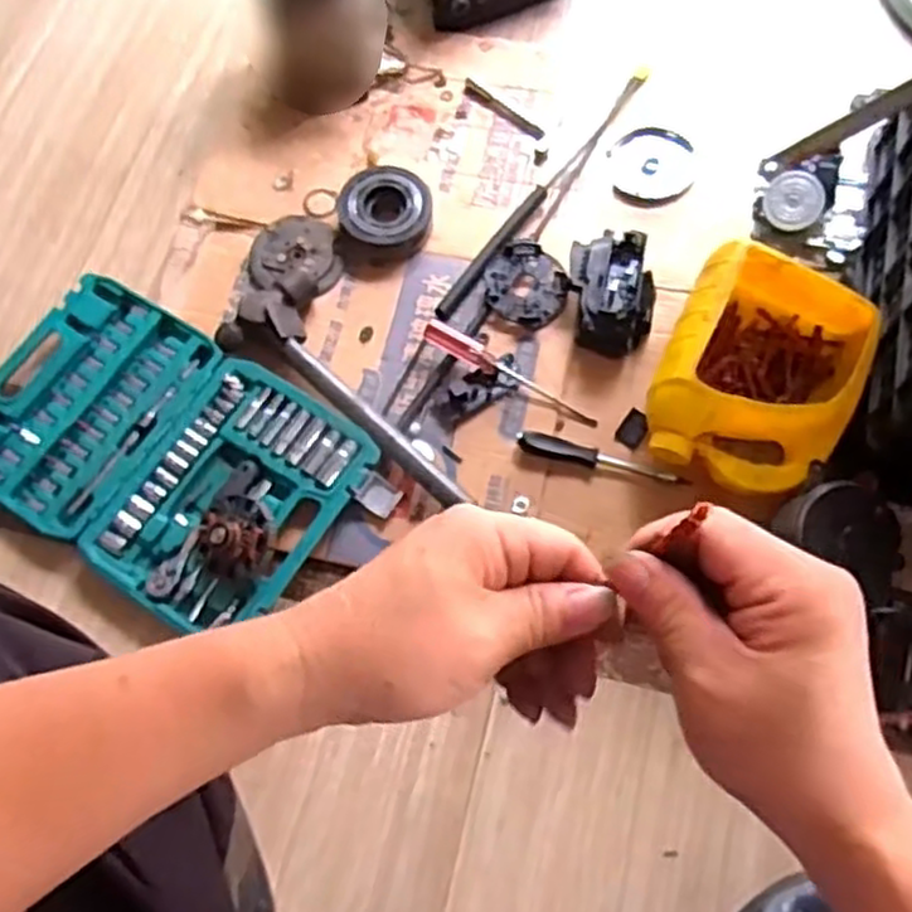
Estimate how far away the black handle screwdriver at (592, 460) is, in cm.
86.4
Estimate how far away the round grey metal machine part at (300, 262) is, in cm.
96.5
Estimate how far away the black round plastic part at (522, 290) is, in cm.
95.0
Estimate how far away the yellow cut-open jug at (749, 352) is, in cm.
84.2
